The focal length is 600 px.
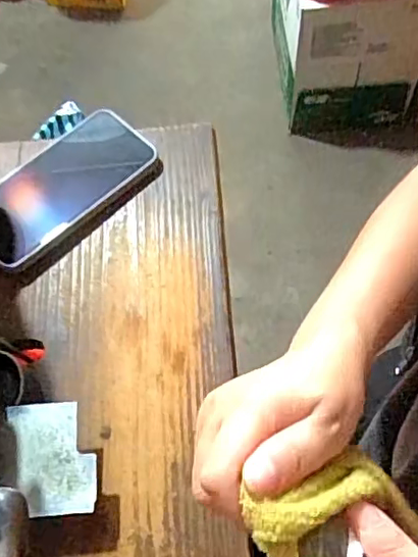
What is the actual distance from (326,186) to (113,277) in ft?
3.552

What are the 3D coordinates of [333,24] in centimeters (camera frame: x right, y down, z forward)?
(25.0, -48.9, 124.4)

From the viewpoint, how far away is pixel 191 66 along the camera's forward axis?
177.6 cm

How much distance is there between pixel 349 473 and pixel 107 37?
1.720m

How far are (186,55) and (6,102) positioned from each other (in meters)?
0.515

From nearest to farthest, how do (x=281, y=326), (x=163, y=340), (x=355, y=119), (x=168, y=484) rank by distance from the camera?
(x=168, y=484) → (x=163, y=340) → (x=281, y=326) → (x=355, y=119)

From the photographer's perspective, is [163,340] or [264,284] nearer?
[163,340]

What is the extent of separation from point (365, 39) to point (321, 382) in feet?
3.796

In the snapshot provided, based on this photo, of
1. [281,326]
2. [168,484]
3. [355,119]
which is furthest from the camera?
[355,119]

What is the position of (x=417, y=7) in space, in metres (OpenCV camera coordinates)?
(0.421, -0.530, 1.255)

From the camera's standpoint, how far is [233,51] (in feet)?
5.850

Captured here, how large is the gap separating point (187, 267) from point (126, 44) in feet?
4.938

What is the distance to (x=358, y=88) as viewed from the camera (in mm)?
1397

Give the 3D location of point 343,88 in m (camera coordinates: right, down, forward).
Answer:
(0.303, -0.413, 1.388)

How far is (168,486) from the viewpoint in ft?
1.243

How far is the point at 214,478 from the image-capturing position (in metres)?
0.258

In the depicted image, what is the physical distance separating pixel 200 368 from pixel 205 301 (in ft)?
0.177

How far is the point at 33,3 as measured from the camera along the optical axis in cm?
178.1

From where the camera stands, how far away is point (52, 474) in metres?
0.360

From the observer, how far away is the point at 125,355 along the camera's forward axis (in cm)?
42.7

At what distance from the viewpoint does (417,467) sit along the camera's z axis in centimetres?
40.1
